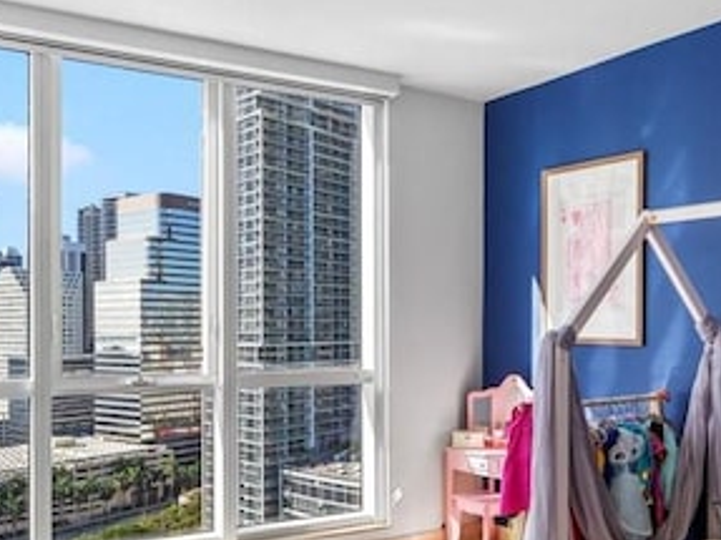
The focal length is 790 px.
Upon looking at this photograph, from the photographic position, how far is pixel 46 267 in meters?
3.74

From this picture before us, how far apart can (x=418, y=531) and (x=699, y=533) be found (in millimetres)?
1707

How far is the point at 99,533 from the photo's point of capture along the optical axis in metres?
3.82

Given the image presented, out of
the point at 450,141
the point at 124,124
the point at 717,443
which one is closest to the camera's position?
the point at 717,443

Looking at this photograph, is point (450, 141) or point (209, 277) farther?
point (450, 141)

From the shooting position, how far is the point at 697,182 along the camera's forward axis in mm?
3740

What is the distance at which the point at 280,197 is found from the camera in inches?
175

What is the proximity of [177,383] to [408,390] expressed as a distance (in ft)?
4.50

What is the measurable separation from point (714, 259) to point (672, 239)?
0.87 feet

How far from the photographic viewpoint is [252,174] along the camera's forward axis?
4350mm

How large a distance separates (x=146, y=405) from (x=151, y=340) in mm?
332

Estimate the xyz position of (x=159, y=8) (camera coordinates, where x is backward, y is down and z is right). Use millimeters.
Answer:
(-3657, -1129, -877)

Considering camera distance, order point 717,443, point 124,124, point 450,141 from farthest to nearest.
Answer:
point 450,141
point 124,124
point 717,443

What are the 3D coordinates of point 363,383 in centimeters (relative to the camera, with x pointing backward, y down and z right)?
(-458, 67, 2)

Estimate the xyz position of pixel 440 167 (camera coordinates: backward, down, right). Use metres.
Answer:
(-4.87, -0.61, 0.49)

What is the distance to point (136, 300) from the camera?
13.1 feet

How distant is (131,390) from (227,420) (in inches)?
20.2

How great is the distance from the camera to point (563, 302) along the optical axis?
4376mm

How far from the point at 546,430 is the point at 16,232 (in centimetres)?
254

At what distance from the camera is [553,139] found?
14.8ft

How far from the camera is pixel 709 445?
10.9ft

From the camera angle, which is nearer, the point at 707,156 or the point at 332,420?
the point at 707,156
